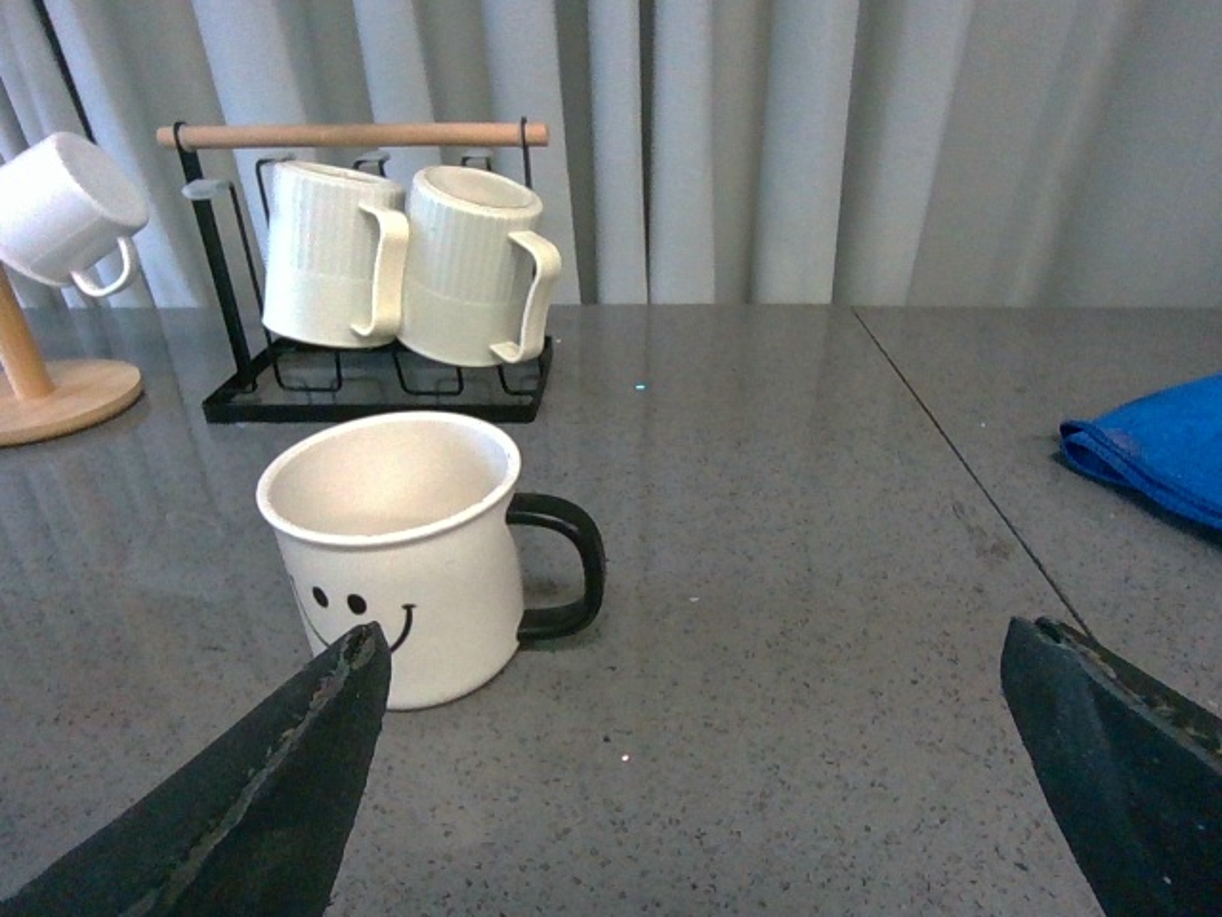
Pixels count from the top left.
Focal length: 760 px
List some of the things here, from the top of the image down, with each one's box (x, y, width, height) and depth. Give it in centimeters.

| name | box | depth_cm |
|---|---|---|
| black wire dish rack | [157, 118, 395, 306] | 56.8 |
| white mug | [0, 132, 149, 166] | 45.6 |
| white mug | [262, 162, 147, 186] | 44.0 |
| white mug | [399, 166, 162, 201] | 43.8 |
| wooden mug stand | [0, 267, 143, 180] | 53.1 |
| blue cloth | [1060, 374, 162, 155] | 41.4 |
| white mug | [256, 413, 349, 296] | 34.0 |

